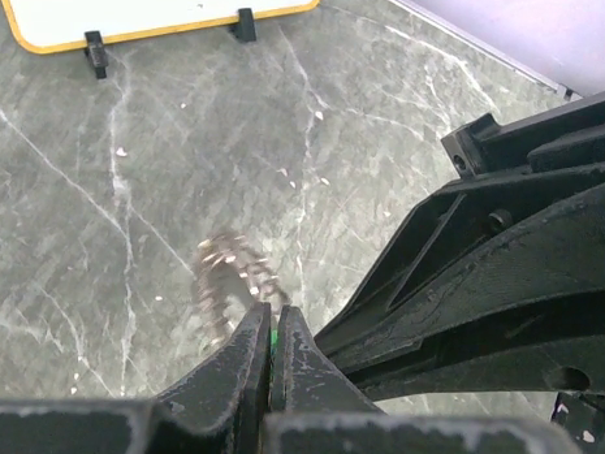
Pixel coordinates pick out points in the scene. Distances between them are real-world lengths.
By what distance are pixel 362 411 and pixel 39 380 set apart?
0.37 metres

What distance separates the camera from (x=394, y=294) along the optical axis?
0.15 metres

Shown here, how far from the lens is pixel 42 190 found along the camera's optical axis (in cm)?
43.2

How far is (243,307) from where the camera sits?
16.71 inches

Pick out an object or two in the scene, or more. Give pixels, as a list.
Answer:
- green key [273,338]

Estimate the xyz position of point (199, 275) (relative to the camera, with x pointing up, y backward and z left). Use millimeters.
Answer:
(-41, -429, 87)

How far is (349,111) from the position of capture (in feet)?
1.74

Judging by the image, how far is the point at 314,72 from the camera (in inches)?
21.35

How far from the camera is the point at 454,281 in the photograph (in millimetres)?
126

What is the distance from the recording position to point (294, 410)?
0.07m

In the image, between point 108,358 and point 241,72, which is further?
point 241,72

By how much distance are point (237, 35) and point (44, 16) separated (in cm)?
18.0

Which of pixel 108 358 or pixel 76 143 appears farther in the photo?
pixel 76 143

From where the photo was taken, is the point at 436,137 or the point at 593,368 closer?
the point at 593,368

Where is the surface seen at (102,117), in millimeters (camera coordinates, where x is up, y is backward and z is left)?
(100, -471, 184)

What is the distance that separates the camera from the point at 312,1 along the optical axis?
543 millimetres

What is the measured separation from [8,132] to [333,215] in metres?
0.30

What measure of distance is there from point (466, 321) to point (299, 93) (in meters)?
0.43
